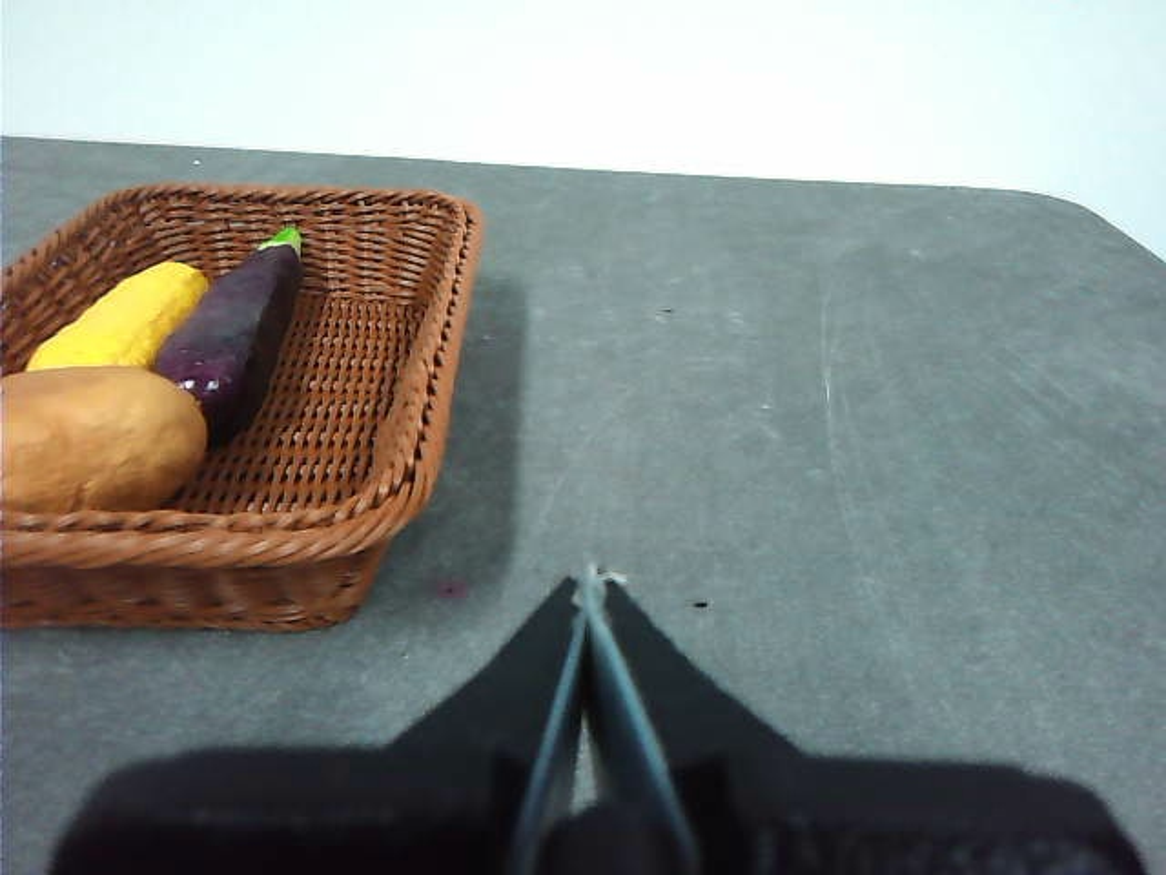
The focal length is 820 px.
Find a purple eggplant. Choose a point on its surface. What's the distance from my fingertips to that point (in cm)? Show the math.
Where the fingertips would meet: pixel (596, 593), depth ≈ 13.4 cm
Purple eggplant: pixel (221, 354), depth ≈ 32.0 cm
Forward = object depth − fingertip depth = 32.0 − 13.4 = 18.6 cm
Right of the fingertips ≈ -14.6 cm
Down from the fingertips ≈ -5.7 cm
Straight-line distance = √(forward² + right² + down²) = √(18.6² + (-14.6)² + (-5.7)²) = 24.3 cm
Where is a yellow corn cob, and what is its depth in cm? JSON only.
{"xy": [122, 329], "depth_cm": 32.9}
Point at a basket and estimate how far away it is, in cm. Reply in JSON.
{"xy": [274, 542], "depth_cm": 21.7}
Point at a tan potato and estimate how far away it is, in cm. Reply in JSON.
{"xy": [99, 438], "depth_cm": 25.3}
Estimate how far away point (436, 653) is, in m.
0.268
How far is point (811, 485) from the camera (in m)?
0.353
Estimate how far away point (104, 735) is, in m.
0.236
